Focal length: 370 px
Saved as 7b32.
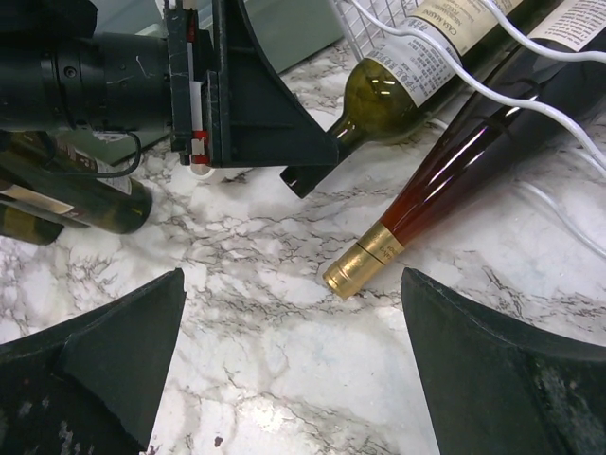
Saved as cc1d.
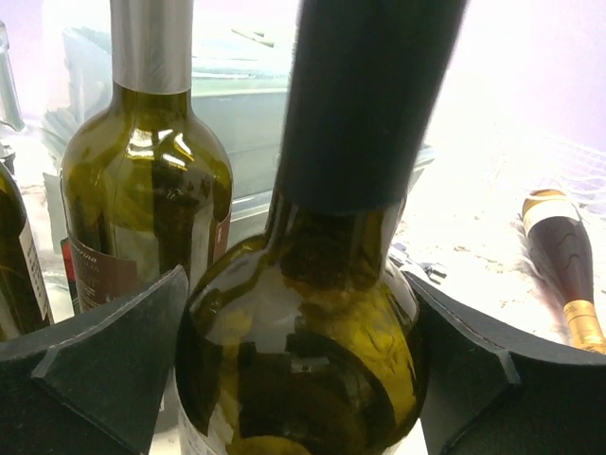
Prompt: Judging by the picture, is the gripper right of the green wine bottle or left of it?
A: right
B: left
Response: A

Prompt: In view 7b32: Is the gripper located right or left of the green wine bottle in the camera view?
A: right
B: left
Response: A

